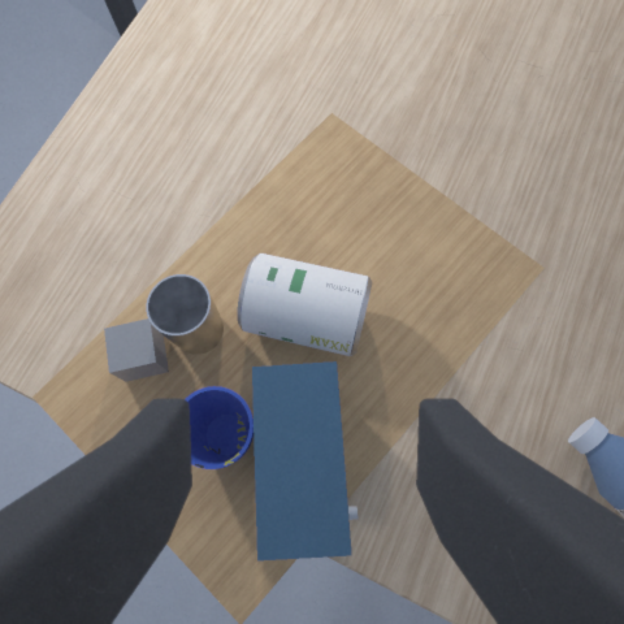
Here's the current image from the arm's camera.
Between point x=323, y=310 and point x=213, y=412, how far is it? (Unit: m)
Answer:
0.140 m
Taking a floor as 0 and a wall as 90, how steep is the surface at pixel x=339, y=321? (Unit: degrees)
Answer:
31 deg
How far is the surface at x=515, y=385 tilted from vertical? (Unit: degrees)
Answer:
90 deg
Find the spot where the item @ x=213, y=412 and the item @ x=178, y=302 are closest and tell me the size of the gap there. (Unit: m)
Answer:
0.046 m
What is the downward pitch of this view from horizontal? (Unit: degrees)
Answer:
72 deg
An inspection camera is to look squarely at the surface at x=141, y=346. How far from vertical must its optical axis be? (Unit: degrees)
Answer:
0 deg
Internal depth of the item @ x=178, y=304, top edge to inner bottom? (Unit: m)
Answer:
0.075 m
